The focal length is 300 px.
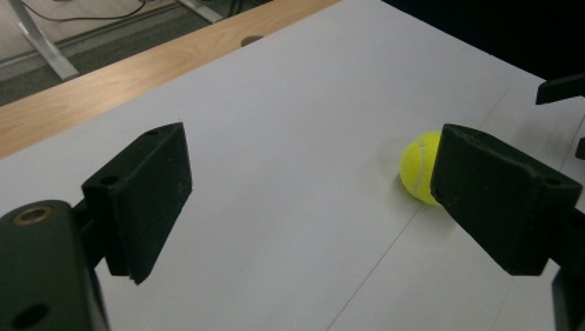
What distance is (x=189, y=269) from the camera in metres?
0.226

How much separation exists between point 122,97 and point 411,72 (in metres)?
0.382

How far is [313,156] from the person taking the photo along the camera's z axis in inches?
12.07

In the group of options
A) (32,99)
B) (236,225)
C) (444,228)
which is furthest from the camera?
(32,99)

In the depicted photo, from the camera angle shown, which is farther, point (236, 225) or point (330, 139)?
point (330, 139)

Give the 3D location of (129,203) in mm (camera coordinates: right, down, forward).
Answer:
(-37, 9, 67)

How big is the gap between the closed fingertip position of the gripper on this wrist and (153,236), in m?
0.056

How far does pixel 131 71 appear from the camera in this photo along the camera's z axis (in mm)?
392

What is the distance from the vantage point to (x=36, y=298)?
0.044m

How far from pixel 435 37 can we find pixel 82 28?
1.780m

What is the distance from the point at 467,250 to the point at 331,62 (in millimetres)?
281

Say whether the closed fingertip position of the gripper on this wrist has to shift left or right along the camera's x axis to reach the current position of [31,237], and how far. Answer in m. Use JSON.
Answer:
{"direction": "left", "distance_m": 0.054}

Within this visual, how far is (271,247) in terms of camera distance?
244 mm

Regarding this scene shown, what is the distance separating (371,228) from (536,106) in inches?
12.69

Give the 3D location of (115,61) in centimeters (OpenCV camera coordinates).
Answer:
(-84.6, -49.8, 141.7)

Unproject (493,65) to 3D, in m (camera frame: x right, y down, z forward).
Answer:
(0.307, -0.154, 0.455)

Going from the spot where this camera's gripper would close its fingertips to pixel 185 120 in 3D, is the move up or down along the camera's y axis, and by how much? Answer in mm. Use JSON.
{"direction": "up", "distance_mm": 43}

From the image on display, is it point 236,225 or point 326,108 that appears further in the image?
point 326,108

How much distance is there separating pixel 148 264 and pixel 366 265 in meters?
0.203

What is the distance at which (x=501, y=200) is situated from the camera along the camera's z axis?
7.4 centimetres

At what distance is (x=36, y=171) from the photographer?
26.5 cm

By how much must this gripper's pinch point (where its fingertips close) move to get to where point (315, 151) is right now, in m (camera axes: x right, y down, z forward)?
(0.019, -0.011, 0.203)

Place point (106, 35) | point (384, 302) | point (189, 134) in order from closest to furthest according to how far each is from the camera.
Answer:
point (384, 302), point (189, 134), point (106, 35)

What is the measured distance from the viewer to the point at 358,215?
272mm

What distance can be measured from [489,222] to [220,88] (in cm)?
32.6

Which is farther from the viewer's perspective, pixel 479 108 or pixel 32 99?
pixel 479 108

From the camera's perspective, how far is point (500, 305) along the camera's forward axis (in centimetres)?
23.7
